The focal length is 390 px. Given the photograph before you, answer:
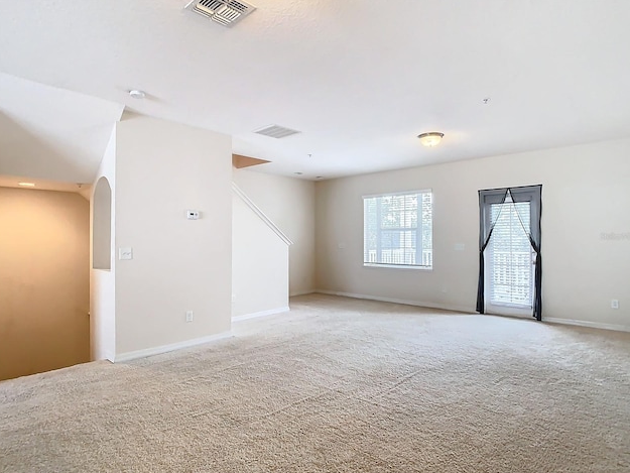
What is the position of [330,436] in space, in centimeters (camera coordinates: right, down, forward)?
(10, 129, 250)

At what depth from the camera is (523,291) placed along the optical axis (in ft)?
20.3

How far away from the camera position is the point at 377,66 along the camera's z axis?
3019 mm

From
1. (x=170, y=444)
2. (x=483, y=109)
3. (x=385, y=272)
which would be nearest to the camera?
(x=170, y=444)

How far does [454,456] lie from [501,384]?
4.43 feet

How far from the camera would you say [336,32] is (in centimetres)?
253

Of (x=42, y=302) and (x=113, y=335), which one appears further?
(x=42, y=302)

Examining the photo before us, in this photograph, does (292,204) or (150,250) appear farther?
(292,204)

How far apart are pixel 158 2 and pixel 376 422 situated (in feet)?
9.81

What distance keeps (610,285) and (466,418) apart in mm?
4120

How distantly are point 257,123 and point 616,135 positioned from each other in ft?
15.6

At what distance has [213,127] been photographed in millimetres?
4723

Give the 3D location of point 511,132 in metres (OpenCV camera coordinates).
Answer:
(2.52, -1.33, 4.94)

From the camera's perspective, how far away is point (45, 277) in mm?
5760

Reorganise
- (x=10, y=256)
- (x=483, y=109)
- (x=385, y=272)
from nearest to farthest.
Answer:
(x=483, y=109), (x=10, y=256), (x=385, y=272)

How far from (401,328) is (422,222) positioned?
2626 mm

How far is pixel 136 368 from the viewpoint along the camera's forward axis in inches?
150

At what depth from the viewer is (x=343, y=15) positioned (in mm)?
2338

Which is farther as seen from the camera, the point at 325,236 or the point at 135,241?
the point at 325,236

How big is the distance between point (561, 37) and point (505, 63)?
1.37 ft

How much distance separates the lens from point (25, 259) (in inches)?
221

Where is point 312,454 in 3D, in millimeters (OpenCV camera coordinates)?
(-12, 1293, 2291)

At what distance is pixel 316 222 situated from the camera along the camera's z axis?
30.1 ft
